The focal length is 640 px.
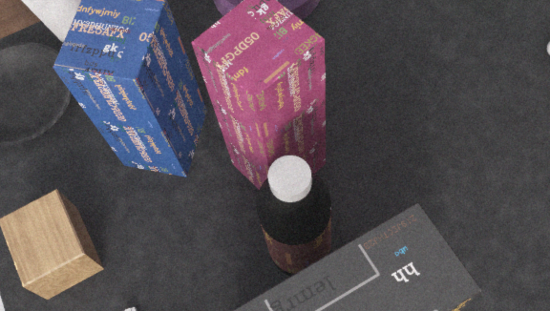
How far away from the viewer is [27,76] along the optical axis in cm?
70.8

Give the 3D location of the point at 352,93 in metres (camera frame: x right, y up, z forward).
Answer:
(0.081, 0.065, 0.673)

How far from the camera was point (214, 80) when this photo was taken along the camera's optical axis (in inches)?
18.73

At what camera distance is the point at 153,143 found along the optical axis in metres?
0.583

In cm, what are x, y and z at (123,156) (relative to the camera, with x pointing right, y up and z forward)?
(-14.9, -0.1, 63.5)

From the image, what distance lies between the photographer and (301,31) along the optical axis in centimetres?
44.7

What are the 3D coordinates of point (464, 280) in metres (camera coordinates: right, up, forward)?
(0.112, -0.074, 0.383)

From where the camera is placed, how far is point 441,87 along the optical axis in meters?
0.668

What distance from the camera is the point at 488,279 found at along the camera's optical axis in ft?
1.919

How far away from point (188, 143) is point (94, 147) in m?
0.110

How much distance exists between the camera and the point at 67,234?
0.573 metres

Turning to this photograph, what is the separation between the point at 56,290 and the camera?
0.600m

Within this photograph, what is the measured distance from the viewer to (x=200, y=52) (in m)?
0.451

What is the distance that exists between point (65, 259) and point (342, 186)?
265 millimetres
